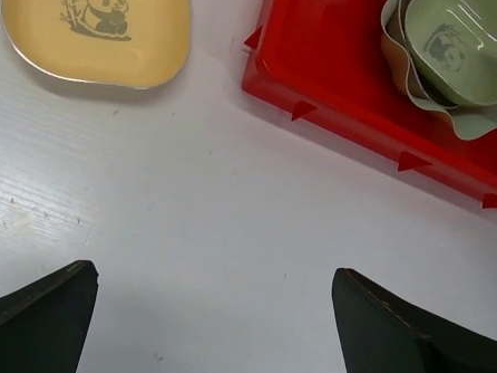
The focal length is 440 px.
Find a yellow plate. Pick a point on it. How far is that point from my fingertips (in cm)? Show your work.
Where the fingertips would meet: pixel (211, 273), depth: about 14.9 cm
Yellow plate: pixel (101, 18), depth: about 36.6 cm
Forward = object depth - fingertip depth = 36.6 - 14.9 = 21.7 cm
Right of the fingertips: about -10.1 cm
Down from the fingertips: about -18.9 cm
Total distance = sqrt(forward^2 + right^2 + down^2) = sqrt(21.7^2 + (-10.1)^2 + (-18.9)^2) = 30.5 cm
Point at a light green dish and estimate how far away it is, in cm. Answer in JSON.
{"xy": [470, 46], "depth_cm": 51.0}
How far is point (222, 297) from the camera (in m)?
0.40
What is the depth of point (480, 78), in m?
0.50
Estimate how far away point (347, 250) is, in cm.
46.0
